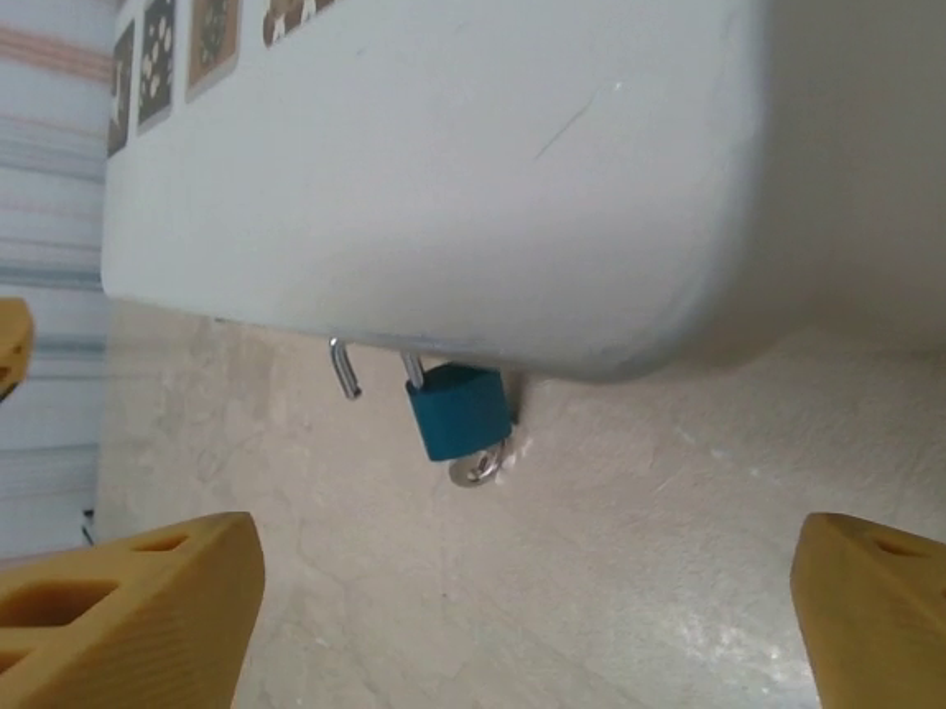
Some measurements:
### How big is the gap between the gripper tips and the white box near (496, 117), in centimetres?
6.1 centimetres

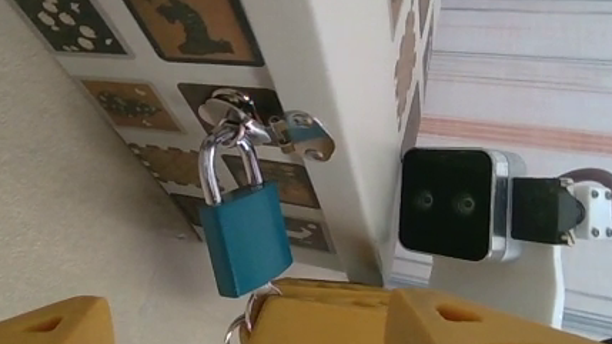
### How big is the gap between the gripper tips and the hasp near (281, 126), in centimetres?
5.6 centimetres

